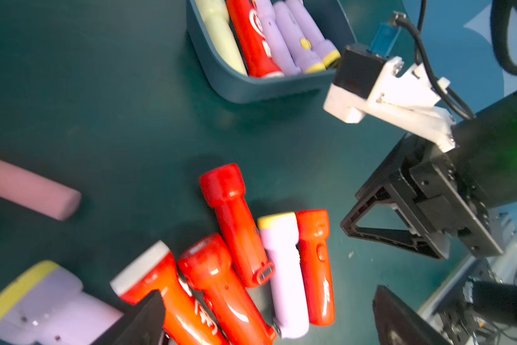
The side of the gripper that the pink handle seen at <18, 185> is on is the left.
Measured along the approach axis, the fingertips are short of the pink handle seen at <18, 185> by 7.6 centimetres.
